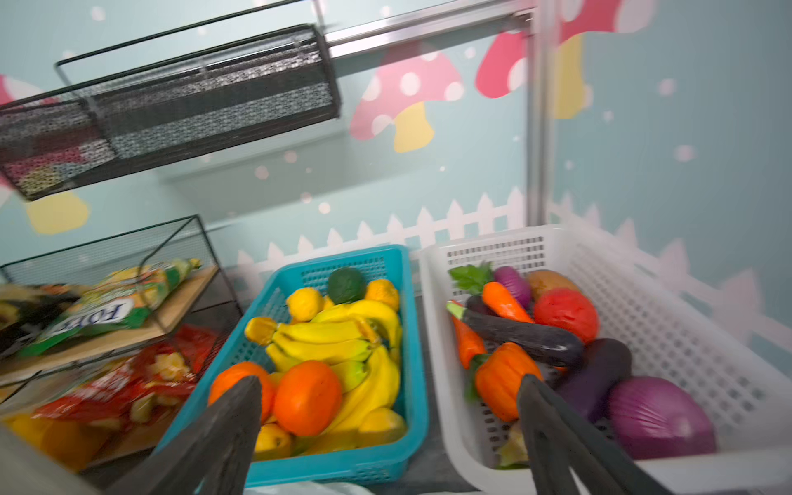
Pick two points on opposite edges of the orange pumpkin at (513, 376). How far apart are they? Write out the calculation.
Physical size ≈ 6.7 cm
Edges: (486, 404), (532, 359)
Apparent size = √((532 - 486)² + (404 - 359)²) = 64 px
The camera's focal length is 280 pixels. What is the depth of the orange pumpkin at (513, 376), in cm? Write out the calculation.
Distance = focal length × physical size / apparent size = 280 × 6.7 / 64 = 29.3 cm
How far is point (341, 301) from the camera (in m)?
0.476
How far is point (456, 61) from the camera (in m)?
0.444
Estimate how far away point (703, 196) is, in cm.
26.5
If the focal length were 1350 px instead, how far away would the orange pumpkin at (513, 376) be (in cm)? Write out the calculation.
Distance = focal length × physical size / apparent size = 1350 × 6.7 / 64 = 141.3 cm
